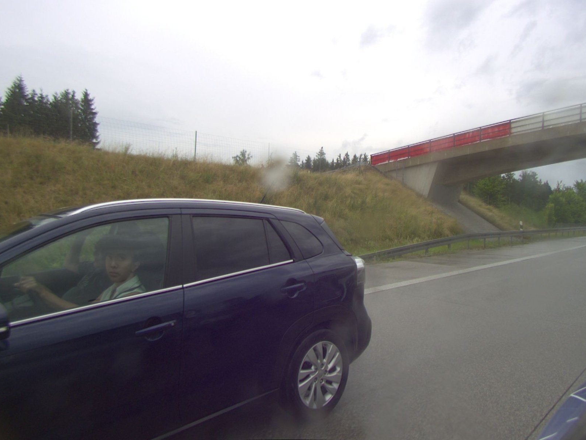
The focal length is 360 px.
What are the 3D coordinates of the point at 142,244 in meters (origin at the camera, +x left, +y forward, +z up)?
(1.07, 2.56, -0.17)

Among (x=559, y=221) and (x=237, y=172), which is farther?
(x=559, y=221)

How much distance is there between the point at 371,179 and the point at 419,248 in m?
13.5

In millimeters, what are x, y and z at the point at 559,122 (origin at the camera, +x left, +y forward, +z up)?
(-17183, 23489, 6028)

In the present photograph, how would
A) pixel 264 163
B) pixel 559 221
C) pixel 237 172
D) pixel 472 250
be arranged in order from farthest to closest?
1. pixel 559 221
2. pixel 264 163
3. pixel 237 172
4. pixel 472 250

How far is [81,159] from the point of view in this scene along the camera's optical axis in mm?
13552

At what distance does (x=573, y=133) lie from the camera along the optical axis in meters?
22.7

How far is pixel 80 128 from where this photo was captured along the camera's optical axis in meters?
57.8

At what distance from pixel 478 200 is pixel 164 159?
103ft

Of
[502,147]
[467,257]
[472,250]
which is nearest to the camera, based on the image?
[467,257]

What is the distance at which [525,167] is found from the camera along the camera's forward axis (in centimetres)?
2774

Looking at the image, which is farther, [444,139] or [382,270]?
[444,139]

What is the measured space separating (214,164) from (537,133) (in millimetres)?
21227

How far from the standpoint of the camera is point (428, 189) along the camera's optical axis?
30.2m

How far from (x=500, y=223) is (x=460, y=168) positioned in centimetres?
707

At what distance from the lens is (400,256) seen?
13803 millimetres

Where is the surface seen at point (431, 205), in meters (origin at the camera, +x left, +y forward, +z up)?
(-10.18, 26.76, 1.05)

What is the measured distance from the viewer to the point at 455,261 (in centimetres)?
1234

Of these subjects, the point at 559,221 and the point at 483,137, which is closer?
the point at 483,137

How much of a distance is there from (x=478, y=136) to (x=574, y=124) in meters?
5.78

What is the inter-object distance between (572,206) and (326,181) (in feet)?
118

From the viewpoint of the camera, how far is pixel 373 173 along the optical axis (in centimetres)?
2802

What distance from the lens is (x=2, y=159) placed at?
12139 mm
